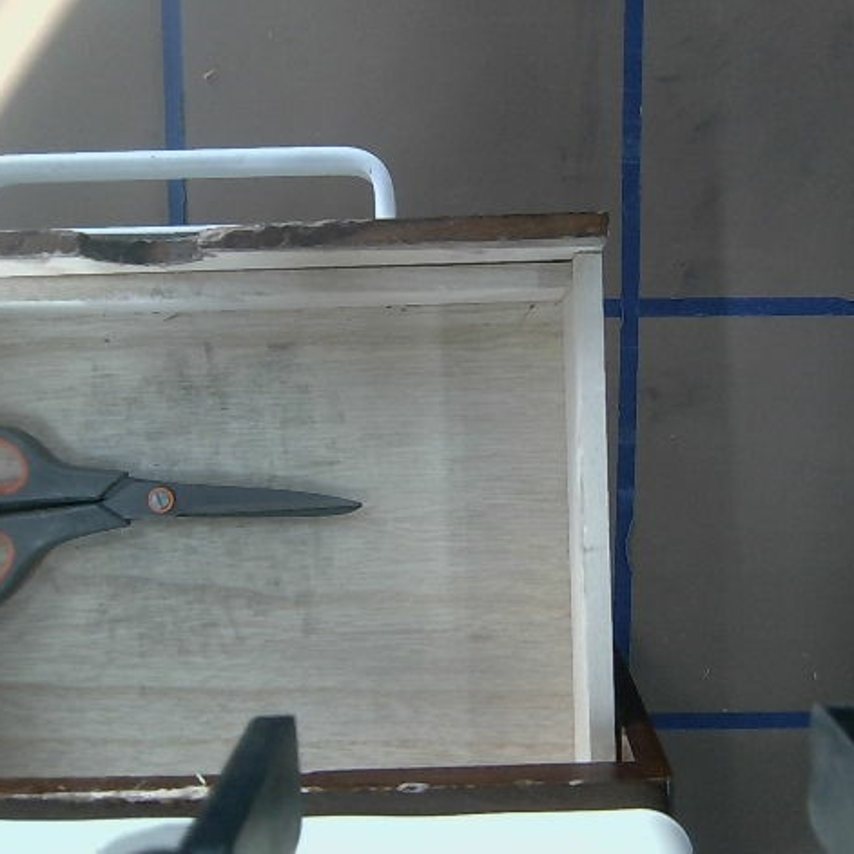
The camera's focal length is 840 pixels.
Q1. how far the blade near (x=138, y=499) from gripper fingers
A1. 237 mm.

